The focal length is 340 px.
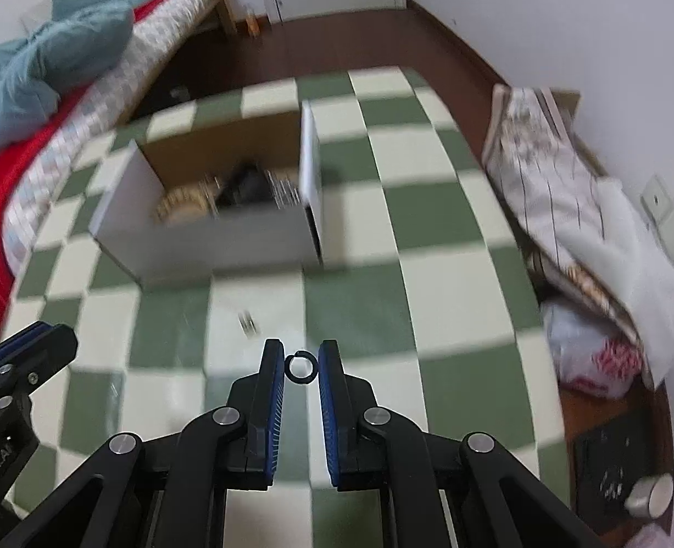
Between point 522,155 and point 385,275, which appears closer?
point 385,275

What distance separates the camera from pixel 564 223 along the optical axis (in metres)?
0.536

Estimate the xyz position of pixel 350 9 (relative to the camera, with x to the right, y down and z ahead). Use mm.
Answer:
(148, -1785, 1792)

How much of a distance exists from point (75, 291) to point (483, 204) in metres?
0.417

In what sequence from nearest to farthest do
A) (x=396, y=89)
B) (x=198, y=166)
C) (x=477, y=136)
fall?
(x=198, y=166) → (x=396, y=89) → (x=477, y=136)

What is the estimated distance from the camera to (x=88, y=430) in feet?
0.675

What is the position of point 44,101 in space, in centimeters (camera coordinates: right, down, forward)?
(-56.5, -34.0, 41.1)

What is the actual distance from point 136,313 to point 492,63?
147.7 centimetres

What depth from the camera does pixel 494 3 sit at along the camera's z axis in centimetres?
87.1

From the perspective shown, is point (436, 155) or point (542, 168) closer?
point (436, 155)

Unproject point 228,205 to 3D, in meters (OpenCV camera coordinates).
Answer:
(-0.100, -0.064, 0.301)

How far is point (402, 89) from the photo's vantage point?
39.2 cm

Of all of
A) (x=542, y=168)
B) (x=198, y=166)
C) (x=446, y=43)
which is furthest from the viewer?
(x=446, y=43)

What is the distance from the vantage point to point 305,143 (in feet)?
0.780

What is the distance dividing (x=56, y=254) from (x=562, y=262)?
0.779 meters

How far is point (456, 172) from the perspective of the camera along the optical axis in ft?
1.008

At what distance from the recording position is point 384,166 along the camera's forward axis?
0.319 metres

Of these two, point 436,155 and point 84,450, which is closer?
point 84,450

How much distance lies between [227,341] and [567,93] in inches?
34.31

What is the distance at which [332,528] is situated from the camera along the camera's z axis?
0.170 metres

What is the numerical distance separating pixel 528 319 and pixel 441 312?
7.1cm

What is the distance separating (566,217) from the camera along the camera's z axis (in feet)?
1.770

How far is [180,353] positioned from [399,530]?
0.778 ft
